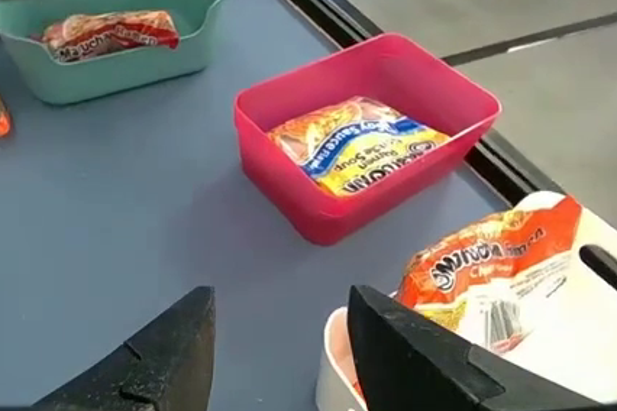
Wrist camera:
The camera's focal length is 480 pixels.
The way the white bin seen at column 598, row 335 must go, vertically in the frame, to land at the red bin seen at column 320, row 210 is up.
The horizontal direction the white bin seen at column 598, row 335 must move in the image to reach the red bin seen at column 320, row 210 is left.
